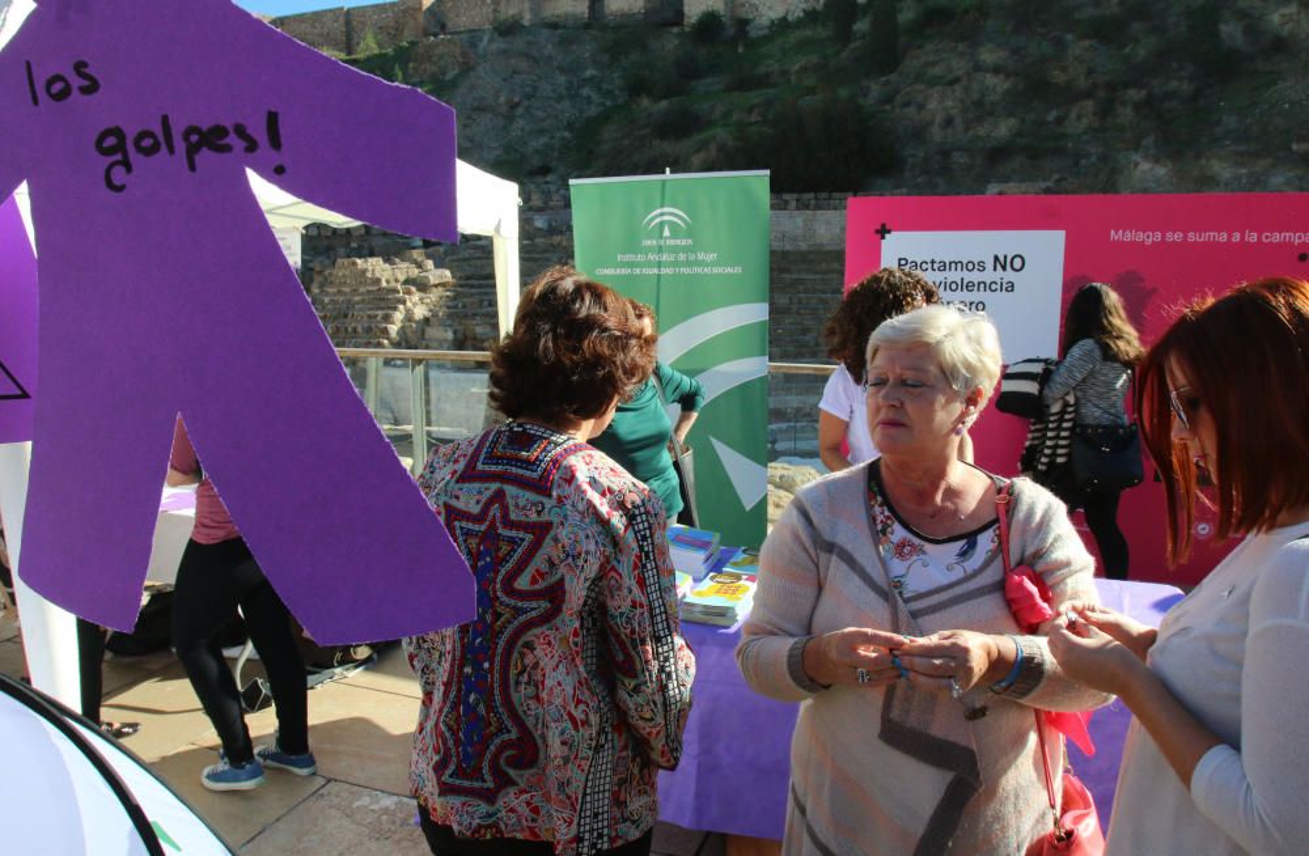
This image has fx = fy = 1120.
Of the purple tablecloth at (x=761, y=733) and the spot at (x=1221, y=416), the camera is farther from the purple tablecloth at (x=761, y=733).
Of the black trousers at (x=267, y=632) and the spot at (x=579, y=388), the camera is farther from the black trousers at (x=267, y=632).
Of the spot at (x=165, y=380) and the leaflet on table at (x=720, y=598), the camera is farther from the leaflet on table at (x=720, y=598).
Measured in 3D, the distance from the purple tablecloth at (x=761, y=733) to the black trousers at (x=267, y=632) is 5.3 ft.
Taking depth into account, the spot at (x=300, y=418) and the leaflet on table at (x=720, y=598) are 5.6 ft apart.
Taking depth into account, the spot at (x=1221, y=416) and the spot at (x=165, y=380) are 5.8 ft apart.
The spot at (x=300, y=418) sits 5.6 ft from the camera.
